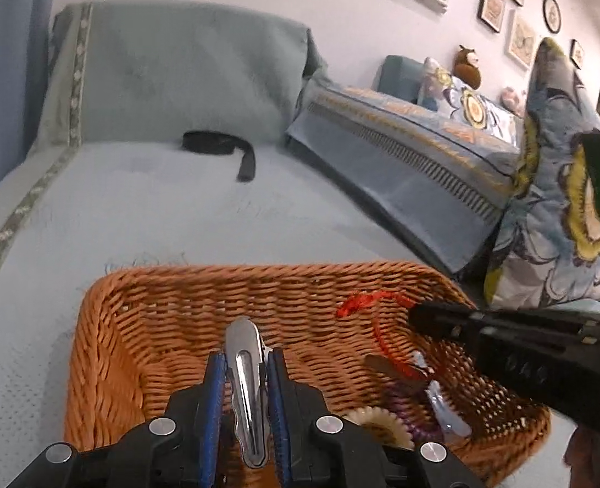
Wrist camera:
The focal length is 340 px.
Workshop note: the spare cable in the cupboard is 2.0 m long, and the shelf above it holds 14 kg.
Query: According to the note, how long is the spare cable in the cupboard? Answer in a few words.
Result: 2.0 m long
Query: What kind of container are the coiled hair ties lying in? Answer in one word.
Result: basket
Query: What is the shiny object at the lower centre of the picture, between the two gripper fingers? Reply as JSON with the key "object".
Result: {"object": "silver metal clip"}
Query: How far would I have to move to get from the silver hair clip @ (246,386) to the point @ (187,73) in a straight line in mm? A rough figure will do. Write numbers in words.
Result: nine hundred forty millimetres
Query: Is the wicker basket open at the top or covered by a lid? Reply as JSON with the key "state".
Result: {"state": "open"}
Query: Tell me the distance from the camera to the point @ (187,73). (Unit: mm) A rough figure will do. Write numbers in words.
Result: eight hundred thirty-three millimetres
